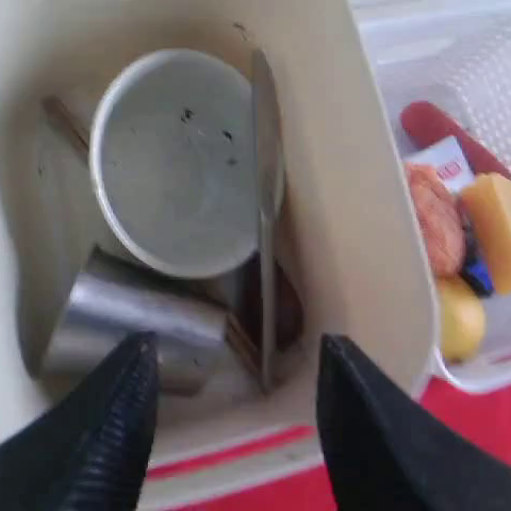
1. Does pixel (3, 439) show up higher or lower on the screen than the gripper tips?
Lower.
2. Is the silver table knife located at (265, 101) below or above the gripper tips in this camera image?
Above.
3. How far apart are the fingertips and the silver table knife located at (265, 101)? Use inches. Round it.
Around 9 inches.
